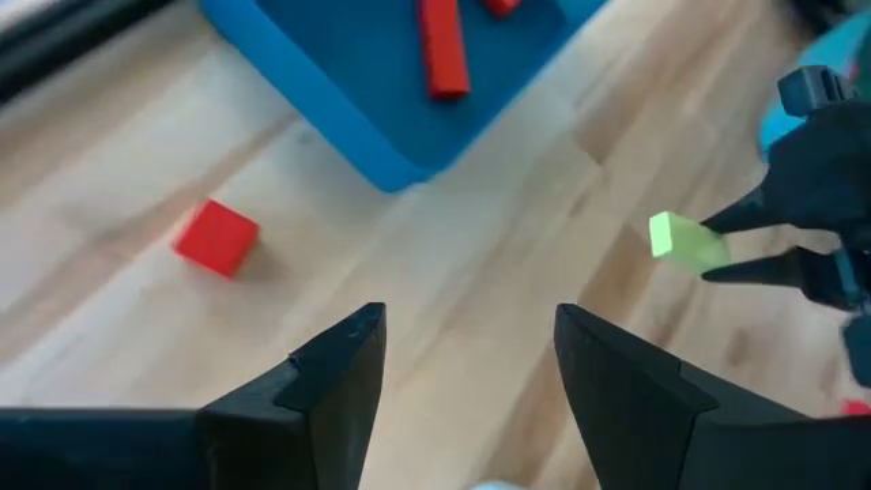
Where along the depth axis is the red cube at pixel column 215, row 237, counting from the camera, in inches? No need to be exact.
8 in
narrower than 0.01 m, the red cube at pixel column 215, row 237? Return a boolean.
false
